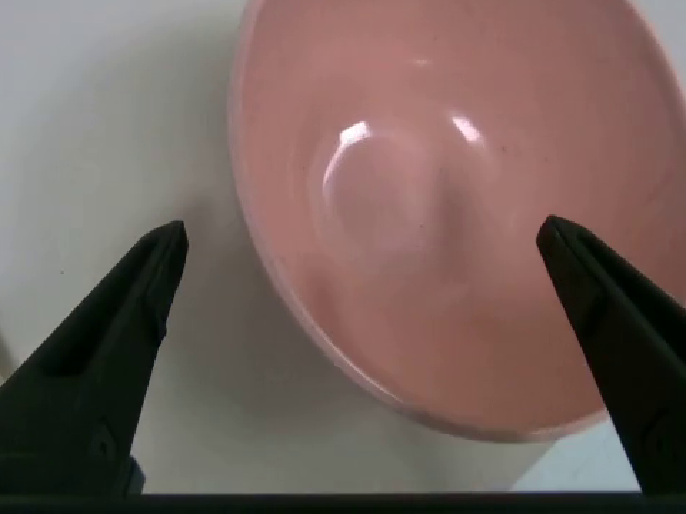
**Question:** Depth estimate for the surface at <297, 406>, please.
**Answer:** 17.7 cm

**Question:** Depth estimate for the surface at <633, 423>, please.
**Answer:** 9.0 cm

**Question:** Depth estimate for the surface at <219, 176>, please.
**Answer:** 18.2 cm

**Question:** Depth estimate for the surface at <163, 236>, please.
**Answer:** 11.6 cm

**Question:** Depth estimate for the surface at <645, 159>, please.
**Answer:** 15.7 cm

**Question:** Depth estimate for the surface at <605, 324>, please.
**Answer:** 9.8 cm

